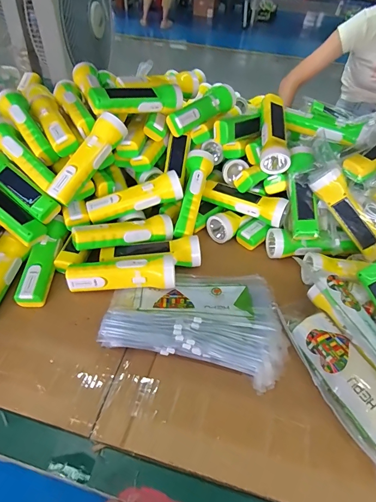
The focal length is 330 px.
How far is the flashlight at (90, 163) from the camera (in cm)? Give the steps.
Opposite edges: (118, 118), (56, 200)
Actual span ≈ 17.2 cm
Span in pixels = sqrt((118 - 56)^2 + (200 - 118)^2) = 103 px
Distance = focal length * actual span / span in pixels = 330 * 17.2 / 103 = 55.1 cm
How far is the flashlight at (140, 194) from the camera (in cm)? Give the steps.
Opposite edges: (87, 212), (181, 184)
Actual span ≈ 17.2 cm
Span in pixels = sqrt((181 - 87)^2 + (212 - 184)^2) = 98 px
Distance = focal length * actual span / span in pixels = 330 * 17.2 / 98 = 57.9 cm
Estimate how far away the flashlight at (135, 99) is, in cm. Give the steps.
Opposite edges: (87, 100), (183, 98)
Actual span ≈ 17.4 cm
Span in pixels = sqrt((183 - 87)^2 + (100 - 98)^2) = 96 px
Distance = focal length * actual span / span in pixels = 330 * 17.4 / 96 = 59.8 cm
